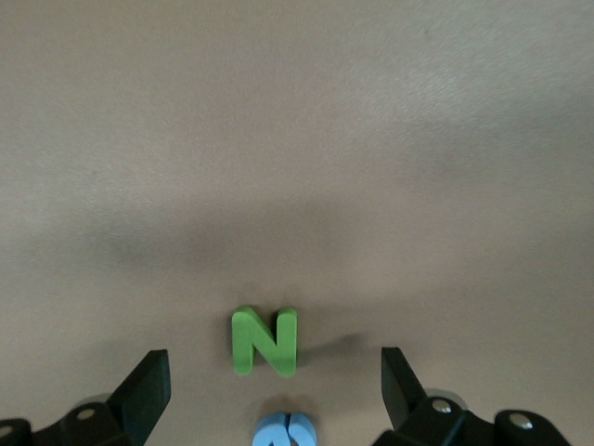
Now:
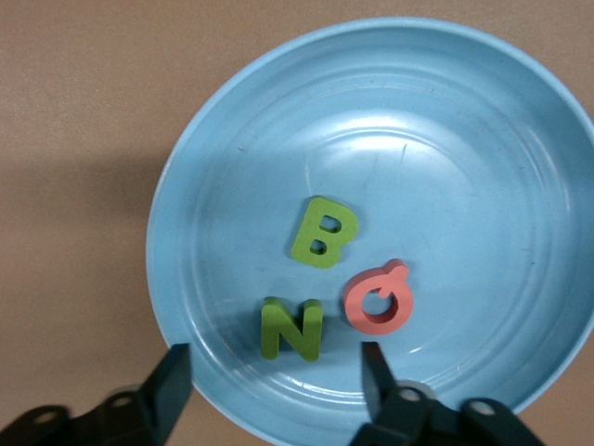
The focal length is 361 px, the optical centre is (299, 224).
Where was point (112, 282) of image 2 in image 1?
out of view
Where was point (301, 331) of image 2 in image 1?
moved
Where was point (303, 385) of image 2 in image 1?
out of view
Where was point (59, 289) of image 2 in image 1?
[565, 245]
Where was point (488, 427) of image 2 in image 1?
on the gripper
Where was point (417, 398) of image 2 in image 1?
on the gripper
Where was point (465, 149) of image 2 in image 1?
out of view
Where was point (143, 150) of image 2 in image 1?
out of view
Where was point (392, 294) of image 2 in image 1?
out of view
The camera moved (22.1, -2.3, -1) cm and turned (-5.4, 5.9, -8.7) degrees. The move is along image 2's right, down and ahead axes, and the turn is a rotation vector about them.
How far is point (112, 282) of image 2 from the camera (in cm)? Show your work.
In image 1: out of view, so can't triangulate
Depth by eye ≈ 17.9 cm
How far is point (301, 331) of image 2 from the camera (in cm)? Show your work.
In image 1: it moved, so can't triangulate
Depth by eye ≈ 17.5 cm
